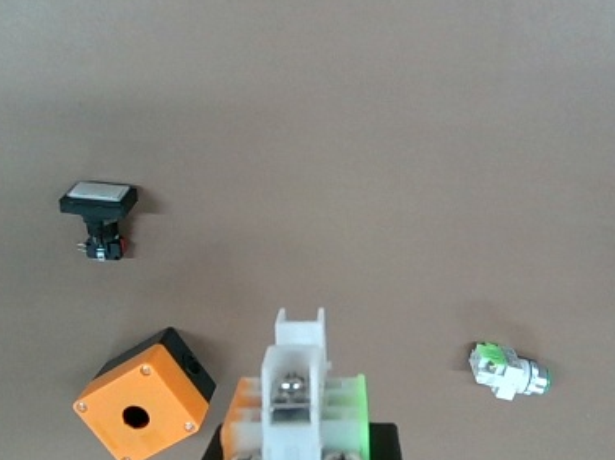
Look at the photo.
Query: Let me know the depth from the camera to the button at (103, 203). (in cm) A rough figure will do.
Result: 49 centimeters
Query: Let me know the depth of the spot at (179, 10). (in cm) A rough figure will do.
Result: 47 centimeters
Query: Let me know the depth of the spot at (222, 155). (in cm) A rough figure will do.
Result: 50 centimeters
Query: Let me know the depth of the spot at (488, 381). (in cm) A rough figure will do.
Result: 51 centimeters
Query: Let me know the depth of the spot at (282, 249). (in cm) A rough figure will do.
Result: 52 centimeters
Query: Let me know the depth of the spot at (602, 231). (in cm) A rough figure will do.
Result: 49 centimeters
